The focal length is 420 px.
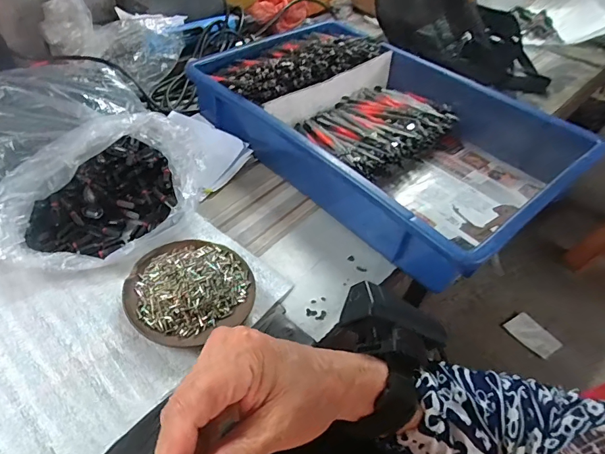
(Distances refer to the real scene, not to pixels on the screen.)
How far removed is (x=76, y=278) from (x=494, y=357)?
3.749 feet

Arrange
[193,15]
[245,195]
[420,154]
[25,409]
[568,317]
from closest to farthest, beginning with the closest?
[25,409]
[245,195]
[420,154]
[193,15]
[568,317]

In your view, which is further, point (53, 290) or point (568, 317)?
point (568, 317)

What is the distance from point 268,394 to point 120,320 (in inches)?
8.04

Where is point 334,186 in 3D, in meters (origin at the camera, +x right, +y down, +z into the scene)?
(0.030, -0.041, 0.450)

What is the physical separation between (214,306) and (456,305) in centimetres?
104.3

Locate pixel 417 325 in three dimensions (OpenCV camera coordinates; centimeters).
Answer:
(7.4, 6.7, 28.6)

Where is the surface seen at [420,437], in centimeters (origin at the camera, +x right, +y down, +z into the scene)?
(7.4, 13.5, 27.1)

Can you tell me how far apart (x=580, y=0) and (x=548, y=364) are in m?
0.86

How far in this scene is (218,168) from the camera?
1.643ft

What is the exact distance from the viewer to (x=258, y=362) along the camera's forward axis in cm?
19.5

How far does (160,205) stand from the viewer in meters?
0.43

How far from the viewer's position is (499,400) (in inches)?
11.91

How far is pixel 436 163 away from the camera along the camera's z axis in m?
0.57

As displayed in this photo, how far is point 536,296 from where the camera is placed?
1.30m

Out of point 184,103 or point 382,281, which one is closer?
point 382,281

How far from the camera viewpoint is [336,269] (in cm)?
43.2

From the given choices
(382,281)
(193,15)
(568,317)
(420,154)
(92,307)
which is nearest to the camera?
(92,307)

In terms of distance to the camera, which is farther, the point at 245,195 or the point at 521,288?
the point at 521,288

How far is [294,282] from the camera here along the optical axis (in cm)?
41.3

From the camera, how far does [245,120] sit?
1.706 feet

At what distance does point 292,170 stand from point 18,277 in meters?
0.31

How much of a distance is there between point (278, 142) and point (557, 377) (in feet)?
3.58
